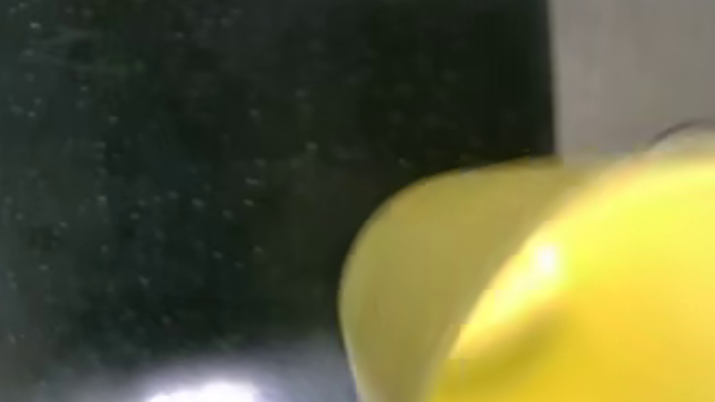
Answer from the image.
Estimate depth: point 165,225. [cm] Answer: 14
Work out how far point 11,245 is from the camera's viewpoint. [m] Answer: 0.13
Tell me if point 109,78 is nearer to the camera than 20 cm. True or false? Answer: true
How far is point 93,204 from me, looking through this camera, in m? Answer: 0.14
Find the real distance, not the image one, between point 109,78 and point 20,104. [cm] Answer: 2
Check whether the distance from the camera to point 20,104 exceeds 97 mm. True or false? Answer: true
